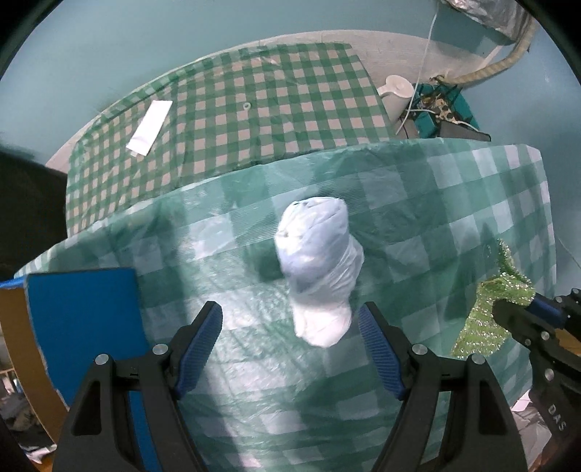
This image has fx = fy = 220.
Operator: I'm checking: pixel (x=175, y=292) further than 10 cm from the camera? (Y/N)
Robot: Y.
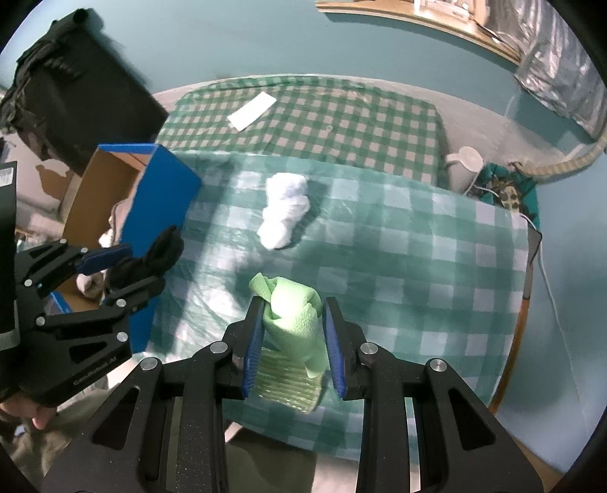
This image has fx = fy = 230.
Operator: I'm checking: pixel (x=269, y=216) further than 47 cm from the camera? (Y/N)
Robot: N.
